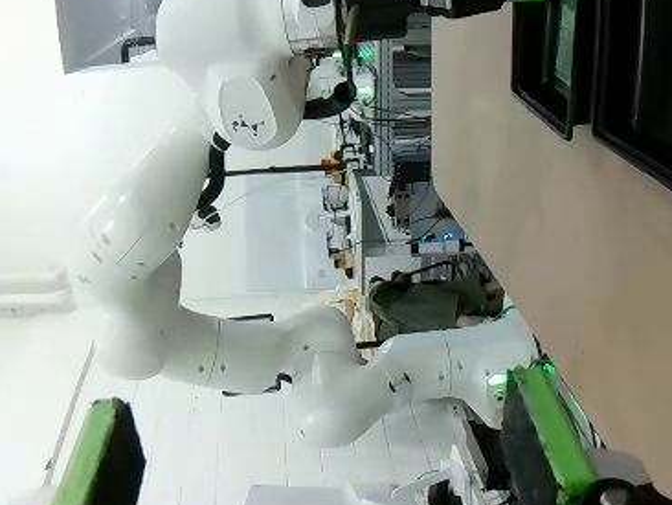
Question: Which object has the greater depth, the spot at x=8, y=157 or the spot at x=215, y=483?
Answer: The spot at x=8, y=157 sits farther back.

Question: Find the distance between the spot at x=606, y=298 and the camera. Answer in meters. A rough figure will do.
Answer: Its depth is about 0.5 m.

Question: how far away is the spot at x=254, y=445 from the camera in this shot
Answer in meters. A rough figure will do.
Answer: Around 3.5 m.

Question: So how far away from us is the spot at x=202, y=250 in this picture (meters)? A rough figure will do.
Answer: The camera is 3.0 m from the spot at x=202, y=250.

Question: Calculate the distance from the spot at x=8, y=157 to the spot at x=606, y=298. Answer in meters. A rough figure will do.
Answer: Around 4.5 m.

